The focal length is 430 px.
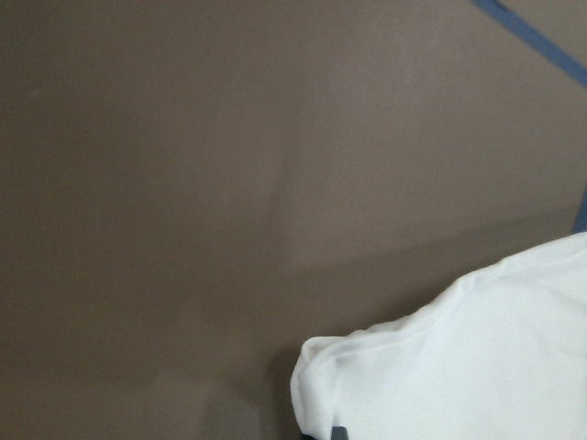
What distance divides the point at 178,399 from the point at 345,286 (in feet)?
0.270

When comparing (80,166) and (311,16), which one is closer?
(80,166)

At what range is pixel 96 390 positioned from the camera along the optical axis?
0.157 metres

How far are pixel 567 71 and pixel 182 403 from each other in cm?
25.3

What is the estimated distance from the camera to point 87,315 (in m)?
0.156

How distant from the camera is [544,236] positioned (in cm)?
22.4

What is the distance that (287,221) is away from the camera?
0.595 ft

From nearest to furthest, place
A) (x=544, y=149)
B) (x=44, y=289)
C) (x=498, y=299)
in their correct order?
(x=44, y=289), (x=498, y=299), (x=544, y=149)

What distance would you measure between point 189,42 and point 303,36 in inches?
1.89

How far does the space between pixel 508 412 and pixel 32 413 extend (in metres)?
0.204

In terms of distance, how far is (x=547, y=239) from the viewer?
0.225 metres

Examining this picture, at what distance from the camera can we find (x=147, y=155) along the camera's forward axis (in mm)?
164

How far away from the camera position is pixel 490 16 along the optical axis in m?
0.214

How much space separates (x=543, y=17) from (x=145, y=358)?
256mm

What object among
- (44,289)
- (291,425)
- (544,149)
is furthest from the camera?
(544,149)

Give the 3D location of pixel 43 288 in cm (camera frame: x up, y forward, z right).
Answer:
(-2.4, 15.2, -9.0)

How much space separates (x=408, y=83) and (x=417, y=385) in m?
0.136

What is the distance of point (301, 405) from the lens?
163mm

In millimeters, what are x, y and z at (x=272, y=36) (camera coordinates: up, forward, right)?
(78, 178, -9)

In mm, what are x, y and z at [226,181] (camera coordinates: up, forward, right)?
(17, 173, -28)

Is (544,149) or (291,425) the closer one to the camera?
(291,425)

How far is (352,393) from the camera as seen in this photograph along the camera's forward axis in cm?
17.3
